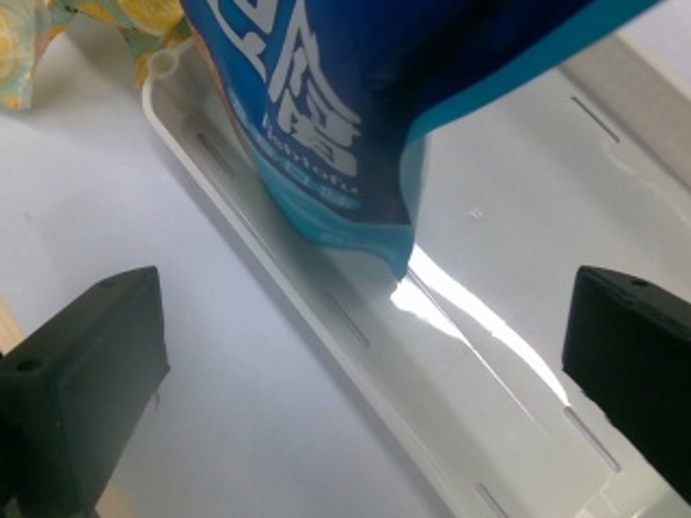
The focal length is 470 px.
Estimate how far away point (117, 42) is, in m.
0.285
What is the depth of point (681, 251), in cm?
23.4
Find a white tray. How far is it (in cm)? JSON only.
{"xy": [551, 199], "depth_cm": 24.5}
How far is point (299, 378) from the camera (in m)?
0.233
